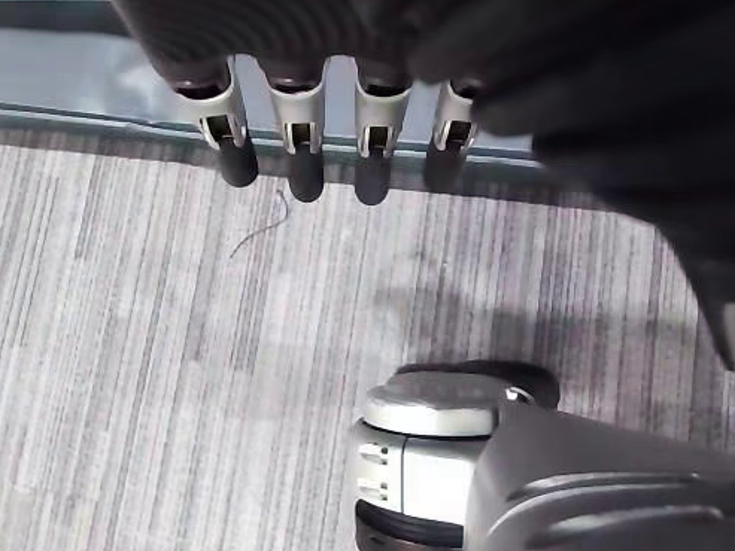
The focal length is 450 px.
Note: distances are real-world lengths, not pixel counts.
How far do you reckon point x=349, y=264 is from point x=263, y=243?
around 4.6 in
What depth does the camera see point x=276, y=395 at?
around 21.5 in
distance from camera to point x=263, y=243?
around 22.8 in
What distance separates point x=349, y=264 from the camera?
around 22.1 in
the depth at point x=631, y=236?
around 20.7 in
